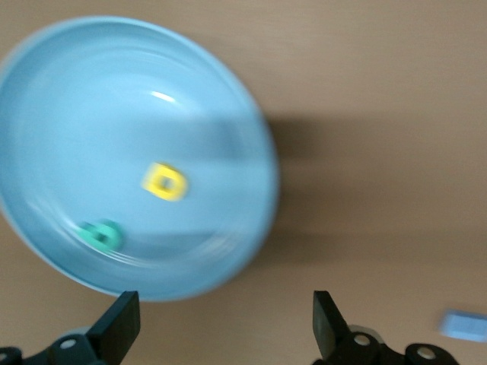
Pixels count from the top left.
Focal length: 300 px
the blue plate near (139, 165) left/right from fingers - 7 cm left
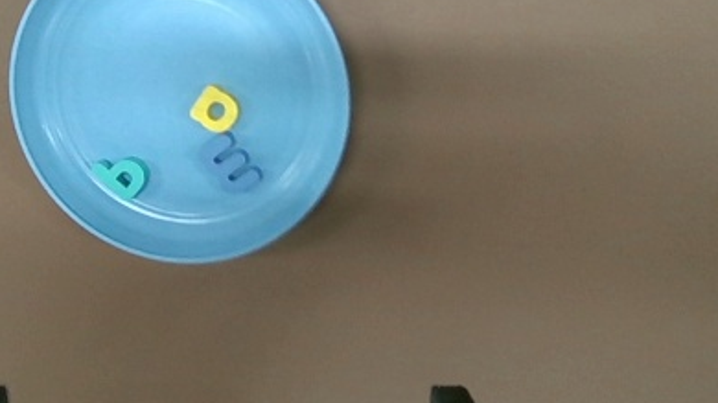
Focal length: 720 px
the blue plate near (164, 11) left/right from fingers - 5 cm left
